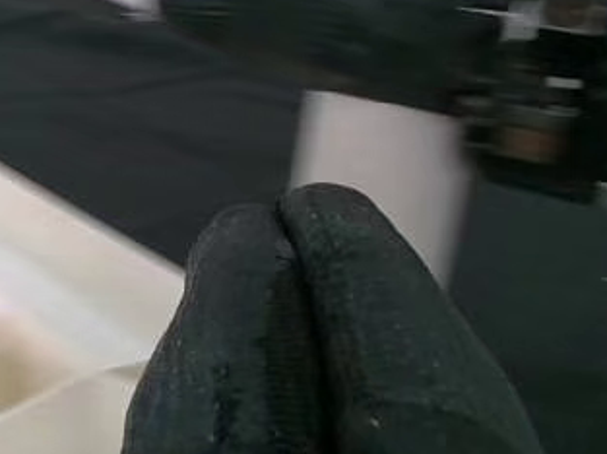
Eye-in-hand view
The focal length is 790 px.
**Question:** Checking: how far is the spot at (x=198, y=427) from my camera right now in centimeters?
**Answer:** 6.0 cm

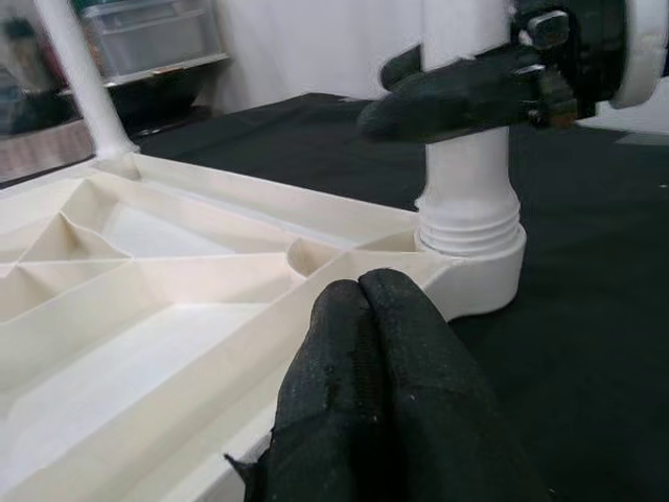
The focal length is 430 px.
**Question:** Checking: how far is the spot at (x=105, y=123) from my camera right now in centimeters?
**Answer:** 56.1 cm

